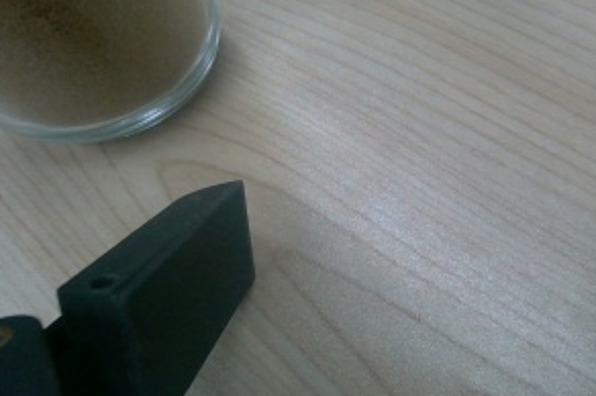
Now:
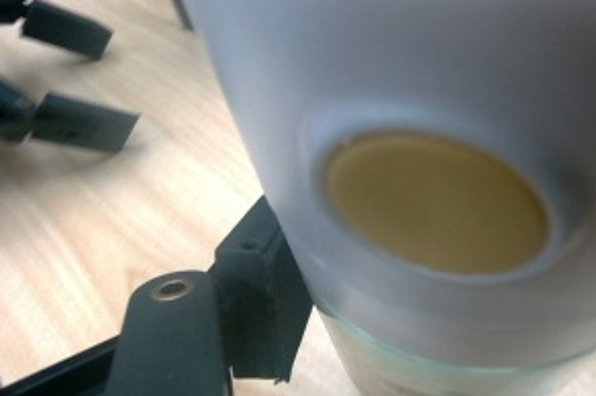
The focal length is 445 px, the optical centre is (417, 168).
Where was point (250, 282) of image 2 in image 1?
moved
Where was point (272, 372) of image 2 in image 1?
out of view
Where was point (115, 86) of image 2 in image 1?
out of view
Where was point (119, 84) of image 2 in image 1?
out of view
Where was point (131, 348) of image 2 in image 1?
out of view
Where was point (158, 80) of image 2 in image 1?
out of view
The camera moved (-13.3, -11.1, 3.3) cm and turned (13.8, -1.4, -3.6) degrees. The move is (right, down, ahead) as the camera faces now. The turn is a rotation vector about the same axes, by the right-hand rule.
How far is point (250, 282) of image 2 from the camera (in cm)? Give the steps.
Same point in image 1: it moved, so can't triangulate
Depth by eye: about 7.2 cm
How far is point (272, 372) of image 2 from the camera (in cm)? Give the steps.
Same point in image 1: out of view, so can't triangulate
Depth by eye: about 7.7 cm
